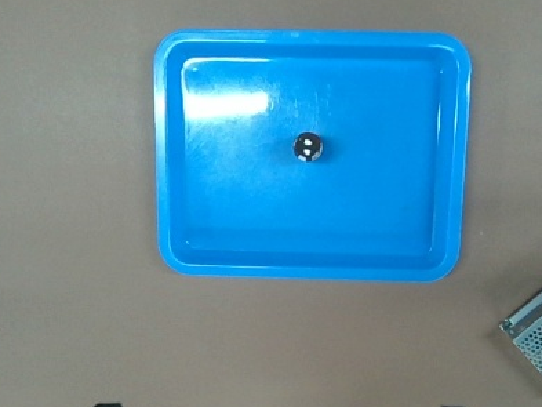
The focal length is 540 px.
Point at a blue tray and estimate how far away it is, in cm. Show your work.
Location: (373, 210)
Edges: (157, 151), (463, 158)
Apparent size = √((463 − 157)² + (158 − 151)²) = 306 px
Physical size ≈ 32.9 cm
Depth = focal length × physical size ÷ apparent size = 540 × 32.9 ÷ 306 = 58.1 cm
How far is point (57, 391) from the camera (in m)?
0.658
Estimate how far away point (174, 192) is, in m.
0.595
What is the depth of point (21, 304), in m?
0.640
